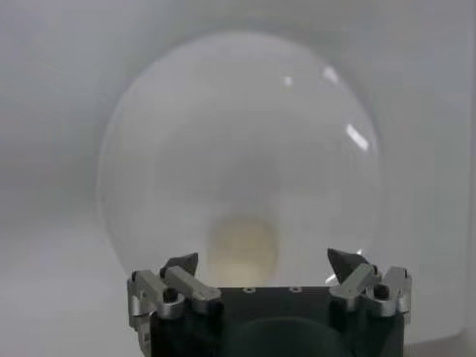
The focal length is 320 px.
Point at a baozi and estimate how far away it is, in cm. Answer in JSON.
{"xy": [242, 249], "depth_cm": 35.1}
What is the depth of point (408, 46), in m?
0.41
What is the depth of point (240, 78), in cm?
34.0
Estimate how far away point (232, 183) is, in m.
0.35
